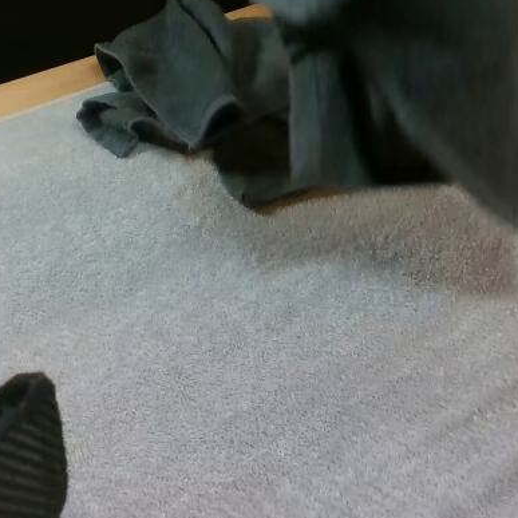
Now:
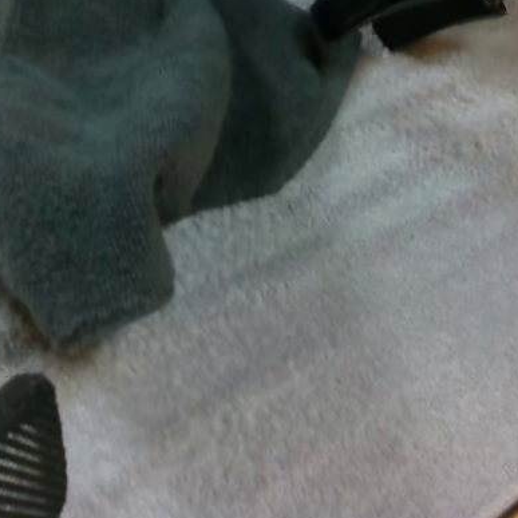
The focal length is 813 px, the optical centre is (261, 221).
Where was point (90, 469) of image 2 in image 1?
out of view
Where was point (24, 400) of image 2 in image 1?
on the gripper
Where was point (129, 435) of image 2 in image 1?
out of view
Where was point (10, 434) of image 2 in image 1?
on the gripper
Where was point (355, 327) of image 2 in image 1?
out of view
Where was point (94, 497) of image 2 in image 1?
out of view
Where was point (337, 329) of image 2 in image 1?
out of view
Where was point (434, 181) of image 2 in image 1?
out of view
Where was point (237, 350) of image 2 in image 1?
out of view
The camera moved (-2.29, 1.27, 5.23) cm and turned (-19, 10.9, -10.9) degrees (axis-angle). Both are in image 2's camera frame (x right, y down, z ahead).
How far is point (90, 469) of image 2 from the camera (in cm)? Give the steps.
Match in image 1: out of view, so can't triangulate
Depth ≈ 33.0 cm
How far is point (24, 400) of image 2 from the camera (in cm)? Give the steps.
Match in image 1: it moves with the camera, so can't triangulate
Depth ≈ 9.1 cm
